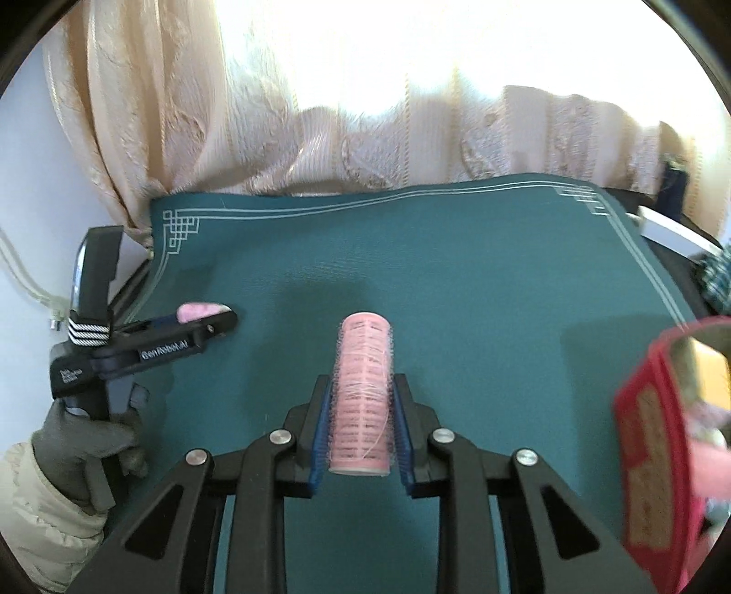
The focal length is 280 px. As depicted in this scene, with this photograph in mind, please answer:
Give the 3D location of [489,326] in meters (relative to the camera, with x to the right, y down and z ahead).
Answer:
(0.097, 0.011, 0.195)

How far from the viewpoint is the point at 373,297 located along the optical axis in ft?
0.809

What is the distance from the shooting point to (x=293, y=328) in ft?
0.798

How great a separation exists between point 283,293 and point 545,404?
256 mm

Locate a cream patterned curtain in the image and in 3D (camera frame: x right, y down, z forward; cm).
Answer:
(366, 137), at (0.8, -22.6, 31.4)

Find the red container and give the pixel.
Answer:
[658, 439]

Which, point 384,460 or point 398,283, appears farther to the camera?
point 398,283

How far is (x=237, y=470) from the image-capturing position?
0.068 metres

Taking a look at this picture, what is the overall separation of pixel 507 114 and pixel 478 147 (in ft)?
0.231

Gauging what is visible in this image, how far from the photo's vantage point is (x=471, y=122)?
11.23 inches

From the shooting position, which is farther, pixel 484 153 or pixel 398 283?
pixel 484 153

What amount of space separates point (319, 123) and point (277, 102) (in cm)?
6.8

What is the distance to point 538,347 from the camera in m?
0.170

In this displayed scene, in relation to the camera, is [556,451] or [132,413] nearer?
[556,451]

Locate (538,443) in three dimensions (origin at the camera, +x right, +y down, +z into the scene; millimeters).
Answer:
(105, 77, 126)

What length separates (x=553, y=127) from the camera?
0.896 feet

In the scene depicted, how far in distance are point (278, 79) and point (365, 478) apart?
434 mm

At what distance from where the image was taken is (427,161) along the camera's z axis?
352 mm

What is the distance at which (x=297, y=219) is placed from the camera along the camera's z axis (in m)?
0.408
